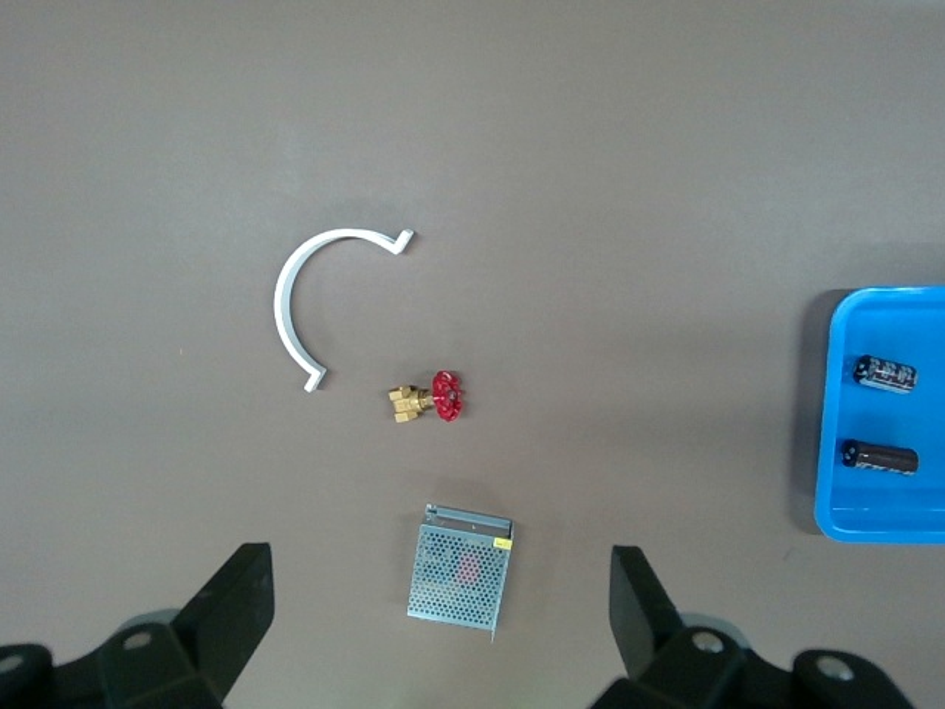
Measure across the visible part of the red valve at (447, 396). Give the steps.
True span ≈ 5.0 cm
Edges: (447, 371), (447, 420)
Apparent span = 420 - 371 = 49 px
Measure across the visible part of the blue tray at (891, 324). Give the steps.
True span ≈ 26.2 cm
Edges: (880, 288), (880, 541)
Apparent span = 541 - 288 = 253 px
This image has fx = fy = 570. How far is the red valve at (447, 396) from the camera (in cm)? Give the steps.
Depth = focal length × true span / apparent span = 570 × 5.0 / 49 = 58.2 cm
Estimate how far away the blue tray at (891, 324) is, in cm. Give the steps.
Depth = focal length × true span / apparent span = 570 × 26.2 / 253 = 59.0 cm
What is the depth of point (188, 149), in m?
0.595
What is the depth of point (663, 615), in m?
0.116
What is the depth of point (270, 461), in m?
0.645
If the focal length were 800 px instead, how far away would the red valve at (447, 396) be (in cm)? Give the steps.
Depth = focal length × true span / apparent span = 800 × 5.0 / 49 = 81.6 cm
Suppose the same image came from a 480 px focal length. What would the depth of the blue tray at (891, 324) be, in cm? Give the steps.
Depth = focal length × true span / apparent span = 480 × 26.2 / 253 = 49.7 cm
